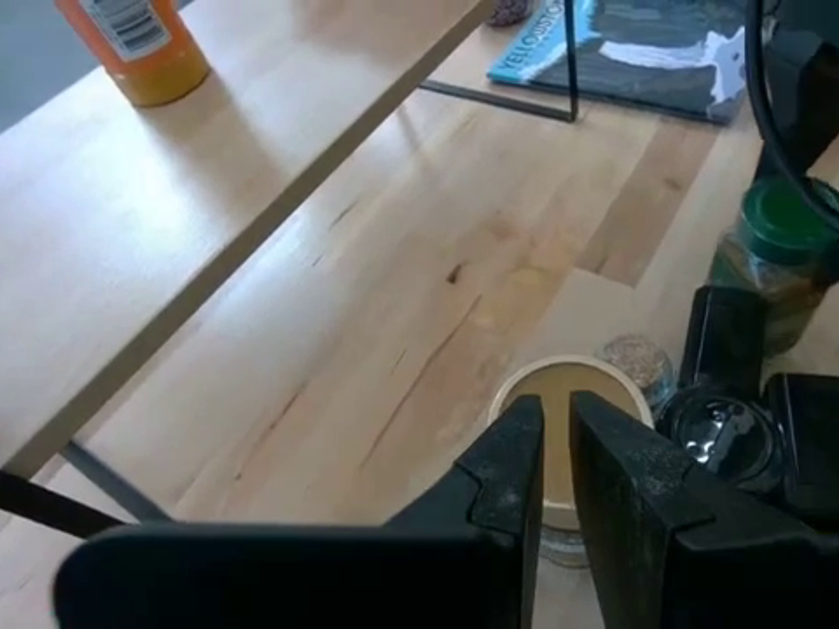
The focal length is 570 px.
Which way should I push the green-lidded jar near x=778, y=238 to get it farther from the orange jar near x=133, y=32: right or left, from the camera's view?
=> right
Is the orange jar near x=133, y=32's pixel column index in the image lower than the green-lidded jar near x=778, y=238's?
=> yes
